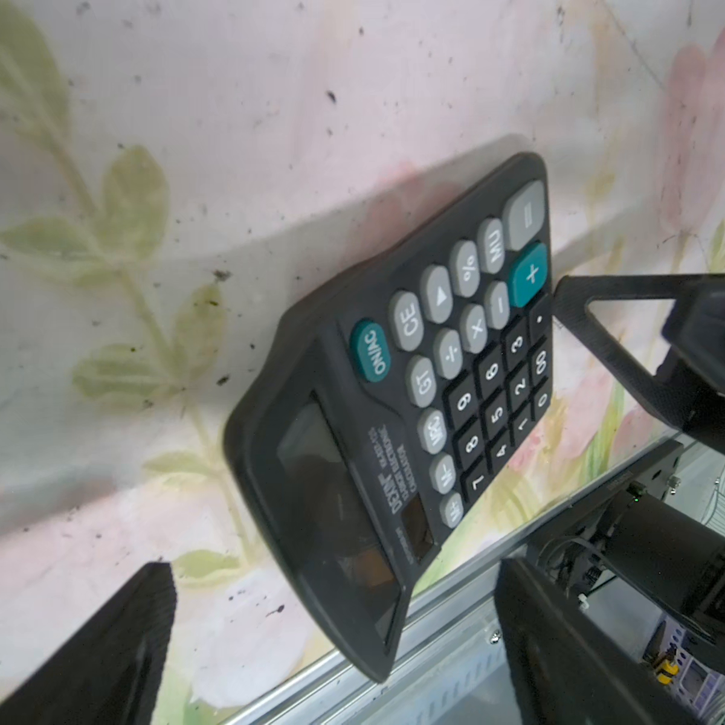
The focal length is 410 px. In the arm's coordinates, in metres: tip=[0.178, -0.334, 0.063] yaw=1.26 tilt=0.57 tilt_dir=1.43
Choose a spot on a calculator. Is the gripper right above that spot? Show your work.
Calculator: pixel (393, 403)
Where the gripper would land: (306, 540)
Gap right in the image ≈ 0.034 m
Gap up in the image ≈ 0.024 m
Image right, in the arm's axes = (cos(yaw), sin(yaw)) = (cos(1.26), sin(1.26)) = (0.306, 0.952)
Image up, in the arm's axes = (-sin(yaw), cos(yaw)) = (-0.952, 0.306)
Move = gap right * image right + gap up * image up = 0.034 * (0.306, 0.952) + 0.024 * (-0.952, 0.306) = (-0.012, 0.040) m
New position = tip + move = (0.178, -0.334) + (-0.012, 0.040) = (0.166, -0.294) m
Distance to move = sqrt((-0.012)^2 + 0.040^2) = 0.042 m
Lined up (within 0.02 m)? 0.042 >= 0.02, so no
